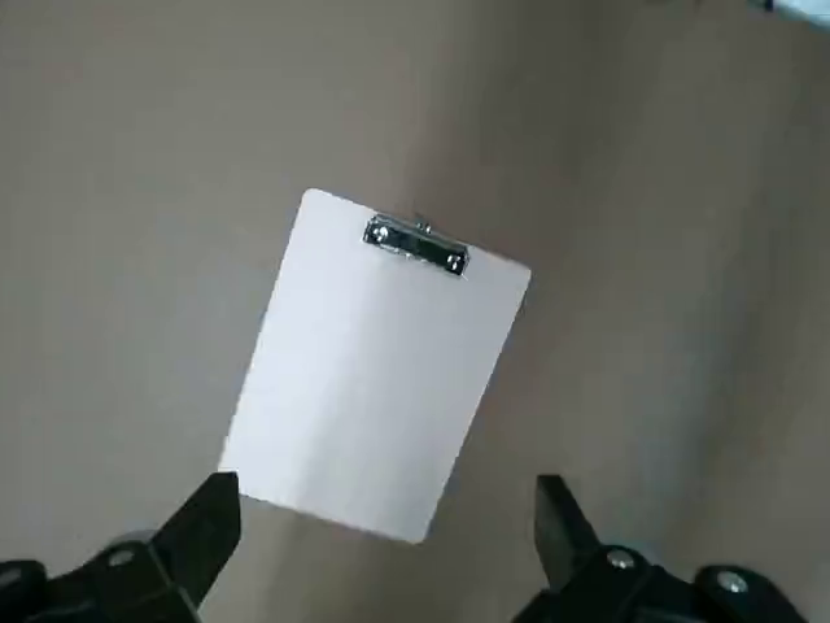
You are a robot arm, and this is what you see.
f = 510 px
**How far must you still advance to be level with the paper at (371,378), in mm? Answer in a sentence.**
Along where the gripper points, the separation between its tips and the paper at (371,378) is 328 mm.

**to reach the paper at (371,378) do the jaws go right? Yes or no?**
No.

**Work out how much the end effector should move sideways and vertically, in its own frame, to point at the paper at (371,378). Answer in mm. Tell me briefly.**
Move the gripper 42 mm left and 49 mm down.

